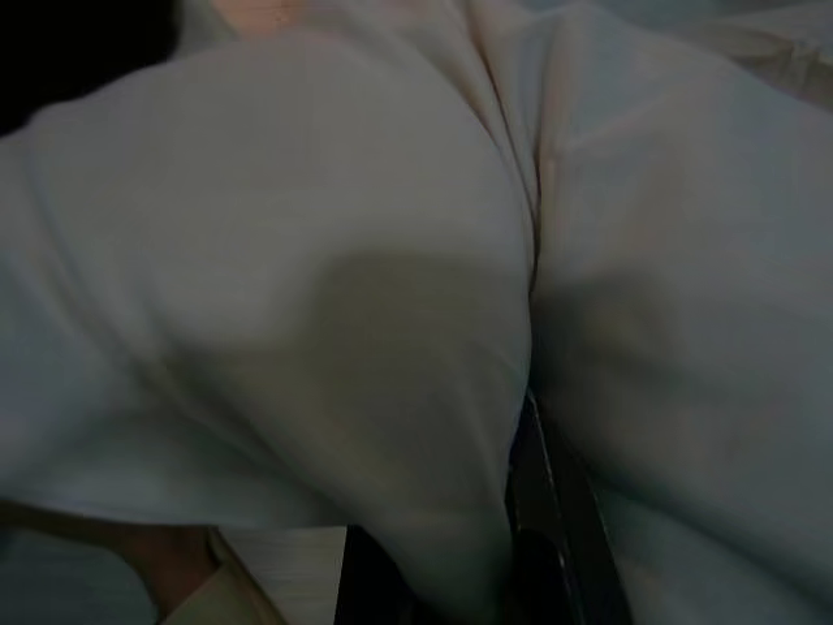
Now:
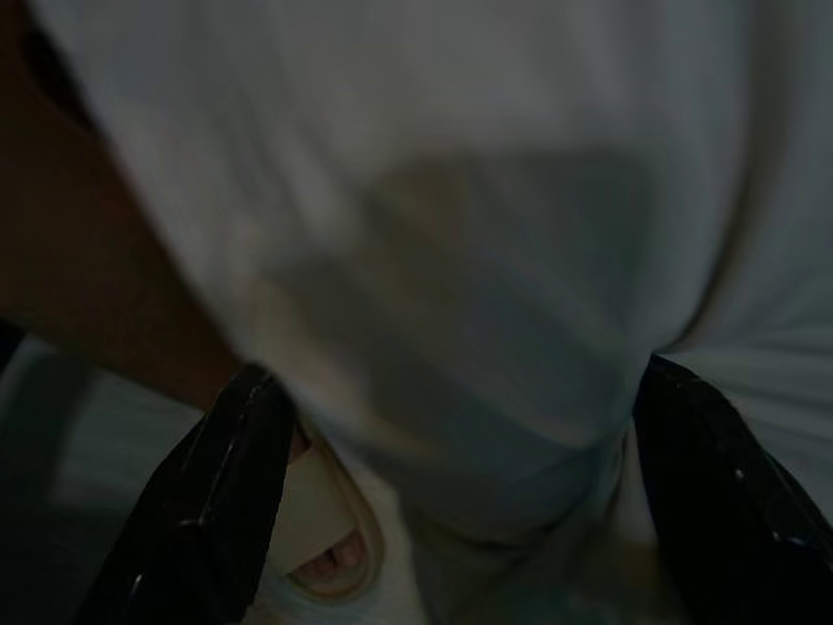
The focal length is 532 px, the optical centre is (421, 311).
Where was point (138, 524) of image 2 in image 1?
on the gripper
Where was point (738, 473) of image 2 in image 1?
on the gripper
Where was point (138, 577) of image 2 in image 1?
on the gripper
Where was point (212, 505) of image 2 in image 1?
on the gripper
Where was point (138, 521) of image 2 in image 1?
on the gripper
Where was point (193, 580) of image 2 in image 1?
on the gripper
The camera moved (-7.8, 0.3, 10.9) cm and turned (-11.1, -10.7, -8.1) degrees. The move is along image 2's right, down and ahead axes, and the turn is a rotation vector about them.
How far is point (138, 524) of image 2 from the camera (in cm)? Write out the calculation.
In image 1: it moves with the camera, so can't triangulate
Depth ≈ 6.9 cm
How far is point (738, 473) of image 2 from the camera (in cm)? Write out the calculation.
In image 1: it moves with the camera, so can't triangulate
Depth ≈ 7.3 cm
